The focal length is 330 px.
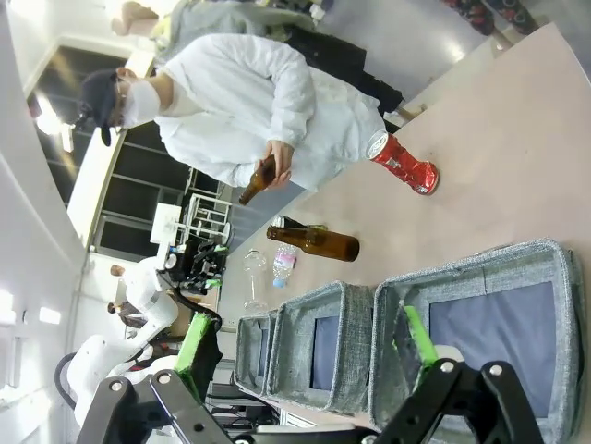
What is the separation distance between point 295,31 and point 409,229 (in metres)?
1.15

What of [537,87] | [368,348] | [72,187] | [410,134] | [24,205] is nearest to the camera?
[537,87]

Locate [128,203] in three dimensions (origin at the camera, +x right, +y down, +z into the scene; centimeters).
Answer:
(-345.0, -55.0, 634.0)

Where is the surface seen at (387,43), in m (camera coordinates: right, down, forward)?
(0.720, -1.458, 2.296)

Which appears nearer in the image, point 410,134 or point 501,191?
point 501,191

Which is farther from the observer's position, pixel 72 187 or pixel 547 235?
pixel 72 187

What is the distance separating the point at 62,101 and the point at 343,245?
18.246 feet

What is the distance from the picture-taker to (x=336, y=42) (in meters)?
1.37

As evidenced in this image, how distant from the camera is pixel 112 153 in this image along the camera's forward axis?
6.38 meters

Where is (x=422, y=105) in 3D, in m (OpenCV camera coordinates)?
(0.773, -0.755, 1.858)

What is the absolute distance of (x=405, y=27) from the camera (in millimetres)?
2113

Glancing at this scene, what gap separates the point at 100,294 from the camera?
5.05m

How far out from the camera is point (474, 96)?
0.46 metres

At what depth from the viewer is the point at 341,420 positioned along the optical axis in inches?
23.36

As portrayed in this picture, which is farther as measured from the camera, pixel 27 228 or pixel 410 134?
pixel 27 228

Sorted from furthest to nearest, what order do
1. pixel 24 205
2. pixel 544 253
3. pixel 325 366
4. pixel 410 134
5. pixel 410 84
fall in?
pixel 24 205 > pixel 410 84 > pixel 325 366 > pixel 410 134 > pixel 544 253

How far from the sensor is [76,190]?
5.31m

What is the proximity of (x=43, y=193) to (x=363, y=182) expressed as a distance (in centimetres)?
381.3

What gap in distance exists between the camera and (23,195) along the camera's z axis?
8.166 ft

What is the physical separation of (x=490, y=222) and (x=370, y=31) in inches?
109.22

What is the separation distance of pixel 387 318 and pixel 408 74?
2.05 m

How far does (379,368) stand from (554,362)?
0.24 m

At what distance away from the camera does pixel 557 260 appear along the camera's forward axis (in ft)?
0.81
